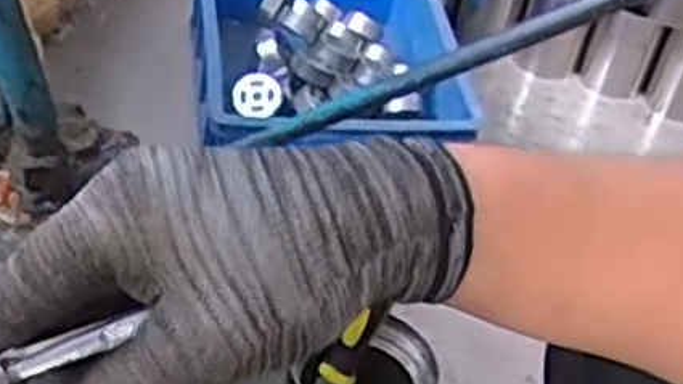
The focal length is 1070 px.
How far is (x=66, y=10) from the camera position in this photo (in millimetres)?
1419

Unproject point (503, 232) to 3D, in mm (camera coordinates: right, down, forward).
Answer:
(55, 14, 367)

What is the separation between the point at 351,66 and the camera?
123.8 cm

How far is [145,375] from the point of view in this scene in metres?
0.34

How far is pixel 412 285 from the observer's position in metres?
0.36

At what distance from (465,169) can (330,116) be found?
0.596 feet

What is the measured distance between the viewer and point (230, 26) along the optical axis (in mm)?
1395

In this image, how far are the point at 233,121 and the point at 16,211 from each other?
46.3cm

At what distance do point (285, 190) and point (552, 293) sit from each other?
10.3cm

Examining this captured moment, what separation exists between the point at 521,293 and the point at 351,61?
0.89 meters

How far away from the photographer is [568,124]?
1.41 meters

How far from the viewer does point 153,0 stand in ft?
4.74

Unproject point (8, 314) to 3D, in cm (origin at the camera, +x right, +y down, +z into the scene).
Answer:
(-10.4, 3.8, 33.1)

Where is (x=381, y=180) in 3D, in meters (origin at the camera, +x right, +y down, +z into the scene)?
(0.013, -0.004, 0.349)

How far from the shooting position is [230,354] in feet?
1.08

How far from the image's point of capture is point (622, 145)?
55.21 inches
